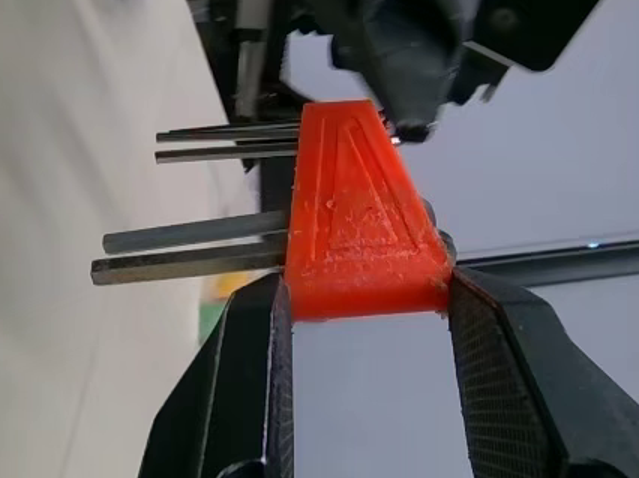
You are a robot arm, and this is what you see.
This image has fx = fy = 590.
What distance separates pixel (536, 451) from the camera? Somewhere near 6.3 centimetres.
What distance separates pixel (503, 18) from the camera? Somewhere near 15.3 centimetres.
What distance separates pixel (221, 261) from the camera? Somewhere near 11.8 centimetres.
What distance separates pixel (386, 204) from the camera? Somewhere near 11.0 centimetres.
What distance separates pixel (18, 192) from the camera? Somewhere near 29.7 centimetres.
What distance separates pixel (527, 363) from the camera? Somewhere near 6.8 centimetres.
